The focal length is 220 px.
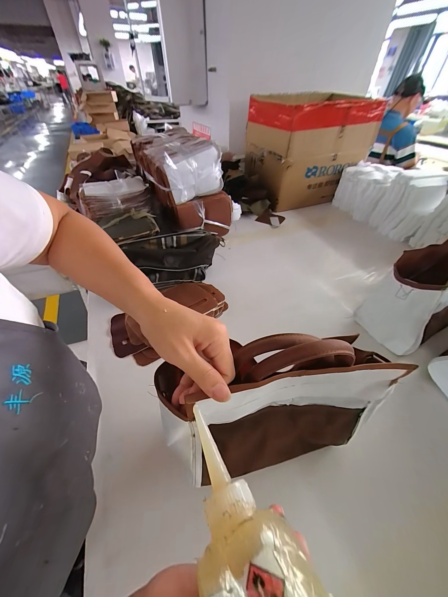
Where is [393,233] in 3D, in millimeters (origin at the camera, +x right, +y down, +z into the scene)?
(594, -228, 784)

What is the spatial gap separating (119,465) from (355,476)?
1.174 ft

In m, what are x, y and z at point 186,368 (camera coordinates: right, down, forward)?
(-0.033, 0.061, 0.195)

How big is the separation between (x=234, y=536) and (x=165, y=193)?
28.35 inches

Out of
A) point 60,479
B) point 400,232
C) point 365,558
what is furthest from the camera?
point 400,232

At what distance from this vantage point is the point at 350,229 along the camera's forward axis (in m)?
0.85

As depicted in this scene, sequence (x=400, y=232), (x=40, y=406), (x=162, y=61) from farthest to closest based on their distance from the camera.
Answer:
(x=162, y=61)
(x=400, y=232)
(x=40, y=406)

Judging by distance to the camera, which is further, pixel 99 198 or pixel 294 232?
pixel 294 232

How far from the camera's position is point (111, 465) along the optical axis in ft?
1.08

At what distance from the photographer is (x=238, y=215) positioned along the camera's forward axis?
2.539ft

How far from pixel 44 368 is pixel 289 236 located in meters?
0.78

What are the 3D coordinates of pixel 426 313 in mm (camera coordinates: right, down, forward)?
(360, 26, 400)

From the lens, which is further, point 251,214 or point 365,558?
point 251,214

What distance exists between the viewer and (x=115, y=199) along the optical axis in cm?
64.7

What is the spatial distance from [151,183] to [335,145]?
65.8 centimetres

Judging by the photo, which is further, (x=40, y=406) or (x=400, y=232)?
(x=400, y=232)

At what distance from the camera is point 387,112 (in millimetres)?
1361

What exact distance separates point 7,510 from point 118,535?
0.18m

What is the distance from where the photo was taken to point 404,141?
1378 mm

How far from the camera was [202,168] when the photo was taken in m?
0.67

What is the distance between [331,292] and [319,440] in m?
0.40

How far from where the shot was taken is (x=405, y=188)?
70.7 centimetres

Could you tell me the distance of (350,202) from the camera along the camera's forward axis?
34.07 inches
